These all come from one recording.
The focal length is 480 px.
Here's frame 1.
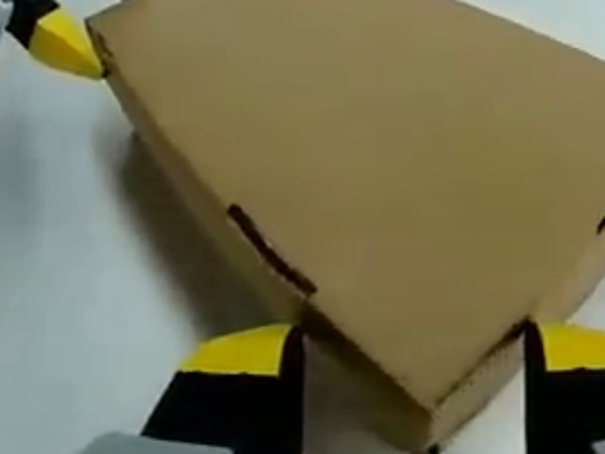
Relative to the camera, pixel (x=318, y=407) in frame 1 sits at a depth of 191 millimetres.
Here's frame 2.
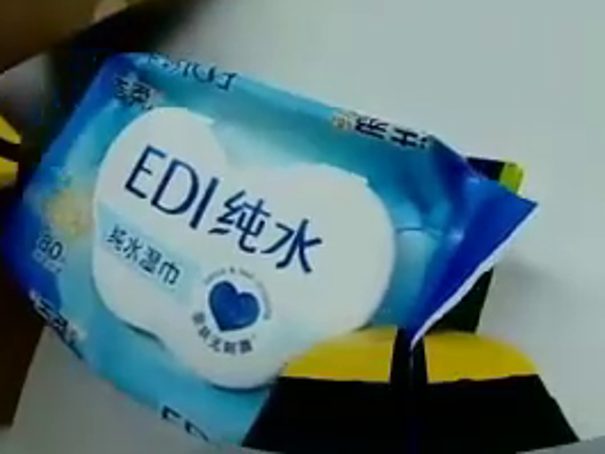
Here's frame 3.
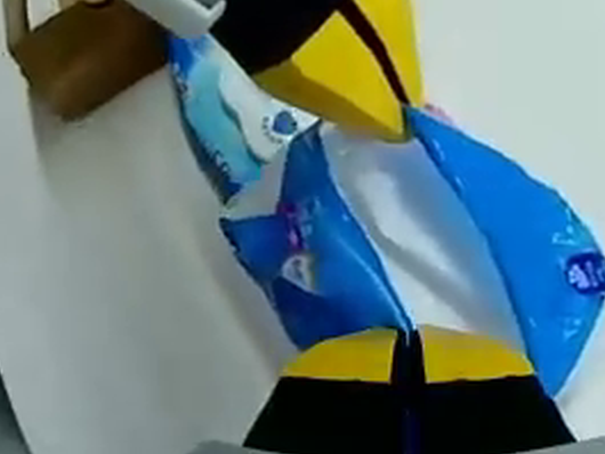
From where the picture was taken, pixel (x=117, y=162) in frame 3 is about 320 millimetres away.
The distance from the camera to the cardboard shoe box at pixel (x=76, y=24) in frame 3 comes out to 269 millimetres.
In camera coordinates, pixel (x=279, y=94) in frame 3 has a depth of 125 millimetres.
